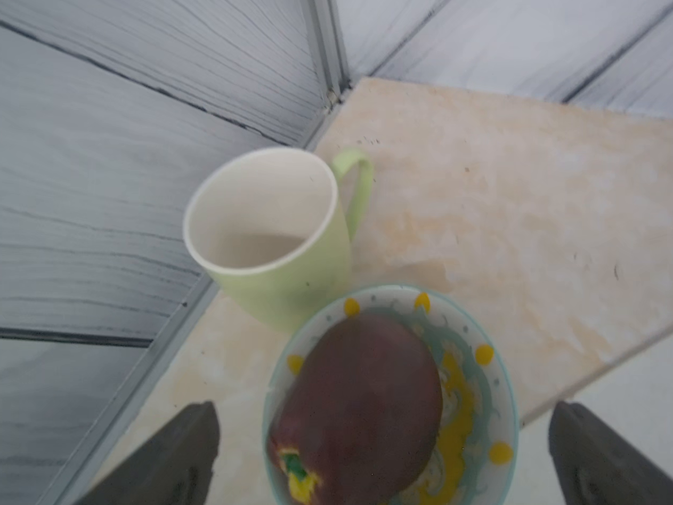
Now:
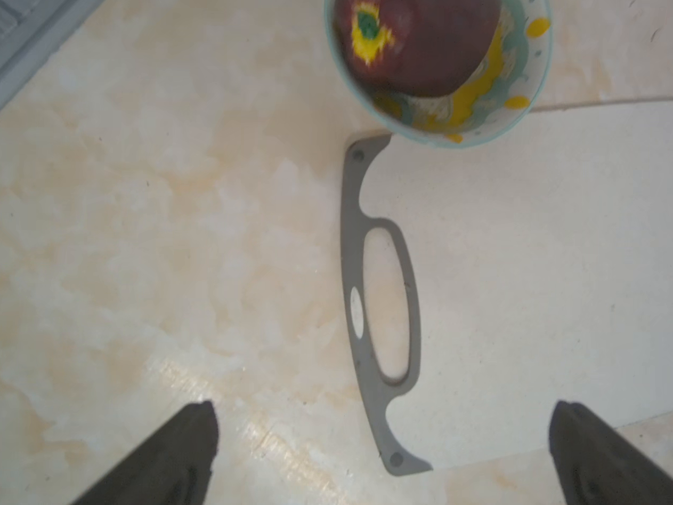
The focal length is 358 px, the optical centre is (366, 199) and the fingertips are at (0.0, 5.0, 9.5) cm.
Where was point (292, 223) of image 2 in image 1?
out of view
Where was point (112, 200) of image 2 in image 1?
out of view
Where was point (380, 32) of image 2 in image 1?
[306, 472]
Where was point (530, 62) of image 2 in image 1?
[494, 392]
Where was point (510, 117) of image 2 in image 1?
[501, 477]
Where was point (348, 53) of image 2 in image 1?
[289, 496]
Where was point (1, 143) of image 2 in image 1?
out of view
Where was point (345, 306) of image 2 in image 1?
out of view
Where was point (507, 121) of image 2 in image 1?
[499, 484]
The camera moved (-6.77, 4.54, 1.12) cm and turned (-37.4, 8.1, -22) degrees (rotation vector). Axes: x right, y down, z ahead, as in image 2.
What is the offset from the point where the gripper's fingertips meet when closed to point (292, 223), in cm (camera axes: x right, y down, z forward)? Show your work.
Same point in image 1: out of view, so can't triangulate
Depth ~ 21.7 cm
Right of the camera = (x - centre x) * depth / focal length = (292 - 366) * 21.7 / 358 = -4.5 cm
Down from the camera = (y - centre y) * depth / focal length = (223 - 199) * 21.7 / 358 = 1.5 cm
From the fingertips = (right, down, depth) - fingertips = (-4.5, 1.5, 21.7) - (0.0, 5.0, 9.5) = (-4.5, -3.5, 12.2) cm
Between the fingers? no
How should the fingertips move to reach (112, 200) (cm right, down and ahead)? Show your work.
Same point in image 1: out of view, so can't triangulate
Depth ~ 20.4 cm
Right of the camera = (x - centre x) * depth / focal length = (112 - 366) * 20.4 / 358 = -14.5 cm
Down from the camera = (y - centre y) * depth / focal length = (200 - 199) * 20.4 / 358 = 0.1 cm
From the fingertips = (right, down, depth) - fingertips = (-14.5, 0.1, 20.4) - (0.0, 5.0, 9.5) = (-14.5, -4.9, 10.9) cm
Between the fingers? no
